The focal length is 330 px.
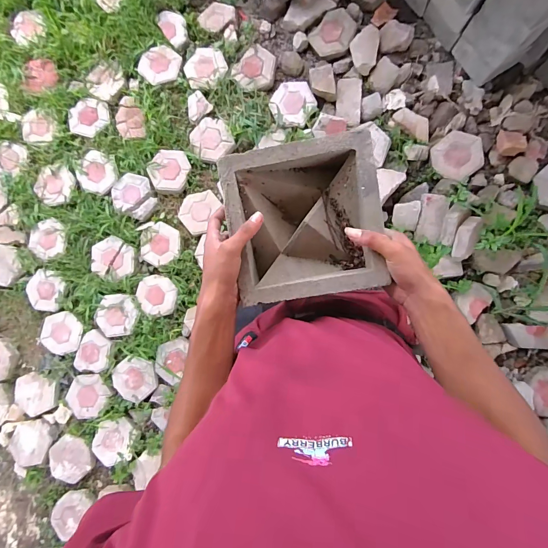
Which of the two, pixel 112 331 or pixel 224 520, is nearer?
pixel 224 520

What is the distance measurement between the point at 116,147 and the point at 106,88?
0.321m

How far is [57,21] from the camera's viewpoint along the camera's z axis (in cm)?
163.8

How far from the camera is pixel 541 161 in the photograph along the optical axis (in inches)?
55.44

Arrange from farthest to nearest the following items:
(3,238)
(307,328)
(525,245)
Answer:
1. (3,238)
2. (525,245)
3. (307,328)

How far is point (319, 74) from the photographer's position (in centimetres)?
149.4

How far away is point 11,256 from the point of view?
1606 millimetres

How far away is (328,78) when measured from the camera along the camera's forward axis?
1460 millimetres

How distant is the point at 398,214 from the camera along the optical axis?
1.449m

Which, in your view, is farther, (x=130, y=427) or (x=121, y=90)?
(x=121, y=90)

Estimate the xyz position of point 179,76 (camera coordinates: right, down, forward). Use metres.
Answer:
(-0.463, -0.964, 1.621)

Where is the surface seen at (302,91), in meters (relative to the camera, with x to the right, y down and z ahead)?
(0.128, -0.825, 1.511)

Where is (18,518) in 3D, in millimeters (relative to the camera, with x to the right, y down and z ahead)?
(-1196, 1149, 1486)

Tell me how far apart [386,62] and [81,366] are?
1.964 m

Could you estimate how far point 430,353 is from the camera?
41.5cm

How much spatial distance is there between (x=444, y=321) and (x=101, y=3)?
2.118 metres

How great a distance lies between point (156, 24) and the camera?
5.360 ft

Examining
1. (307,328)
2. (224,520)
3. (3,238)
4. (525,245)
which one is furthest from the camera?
(3,238)

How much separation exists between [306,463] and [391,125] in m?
1.585

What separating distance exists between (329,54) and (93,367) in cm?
179.7

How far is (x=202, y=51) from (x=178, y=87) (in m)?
0.210

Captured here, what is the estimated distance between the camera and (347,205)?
0.459 metres
